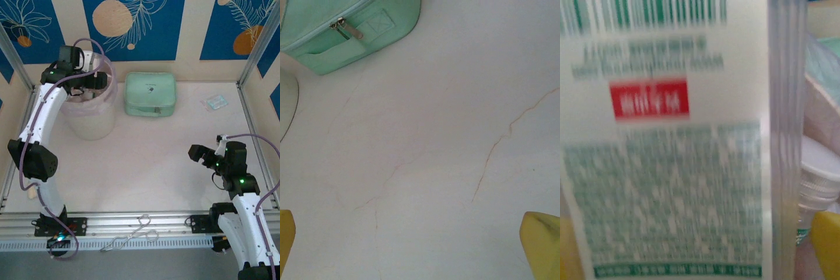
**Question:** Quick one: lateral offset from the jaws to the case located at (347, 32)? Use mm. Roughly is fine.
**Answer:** 89 mm to the left or so.

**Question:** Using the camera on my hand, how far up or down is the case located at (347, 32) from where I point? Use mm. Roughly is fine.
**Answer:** About 63 mm up.

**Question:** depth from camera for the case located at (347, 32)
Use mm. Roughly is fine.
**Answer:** About 337 mm from the camera.

